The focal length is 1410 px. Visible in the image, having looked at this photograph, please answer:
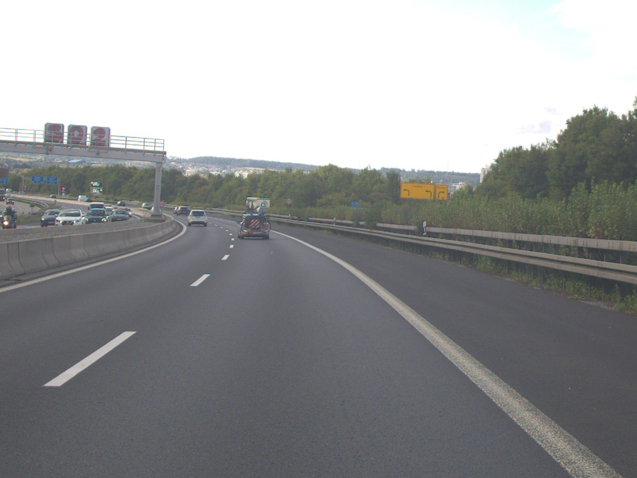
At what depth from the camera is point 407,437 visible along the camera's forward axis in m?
9.73

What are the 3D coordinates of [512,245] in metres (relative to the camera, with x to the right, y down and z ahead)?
(5.45, 0.17, 39.48)

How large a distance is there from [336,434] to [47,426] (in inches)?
82.2

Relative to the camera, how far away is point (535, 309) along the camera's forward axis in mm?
23221

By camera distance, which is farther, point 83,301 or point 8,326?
point 83,301

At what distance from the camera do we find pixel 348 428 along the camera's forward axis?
10303 mm

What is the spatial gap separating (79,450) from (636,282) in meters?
19.1

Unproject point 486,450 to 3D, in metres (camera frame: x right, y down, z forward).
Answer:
(1.10, 1.37, 9.21)

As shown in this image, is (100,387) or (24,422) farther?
(100,387)

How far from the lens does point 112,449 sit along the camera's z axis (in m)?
9.25

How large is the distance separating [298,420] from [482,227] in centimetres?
3735

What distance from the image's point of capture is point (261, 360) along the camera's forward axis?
1485 cm

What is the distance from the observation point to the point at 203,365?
1411 centimetres

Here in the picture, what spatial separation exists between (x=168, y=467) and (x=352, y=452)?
132 cm

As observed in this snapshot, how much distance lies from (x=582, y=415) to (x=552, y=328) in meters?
8.29

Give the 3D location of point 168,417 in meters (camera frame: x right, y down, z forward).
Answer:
(-1.14, 1.34, 10.71)

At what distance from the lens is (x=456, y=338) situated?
57.6 ft

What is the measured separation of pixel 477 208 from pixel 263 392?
39.6 m

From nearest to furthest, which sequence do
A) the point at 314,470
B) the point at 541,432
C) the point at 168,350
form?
the point at 314,470, the point at 541,432, the point at 168,350

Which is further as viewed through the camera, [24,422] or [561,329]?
[561,329]

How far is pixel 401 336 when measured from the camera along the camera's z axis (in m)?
17.7

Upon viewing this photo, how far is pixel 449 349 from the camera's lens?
1617 cm

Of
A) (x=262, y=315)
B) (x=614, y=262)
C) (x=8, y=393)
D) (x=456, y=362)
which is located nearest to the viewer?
(x=8, y=393)
